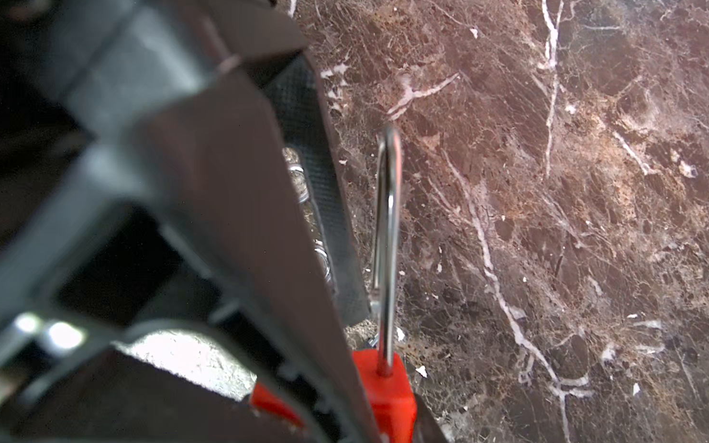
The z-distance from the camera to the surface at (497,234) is 25.9 centimetres.
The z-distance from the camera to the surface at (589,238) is 27.2 centimetres.
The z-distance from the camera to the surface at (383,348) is 8.5 centimetres.
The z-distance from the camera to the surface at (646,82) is 30.7 centimetres.
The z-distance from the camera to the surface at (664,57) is 31.4 centimetres.
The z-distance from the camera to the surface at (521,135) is 27.8 centimetres.
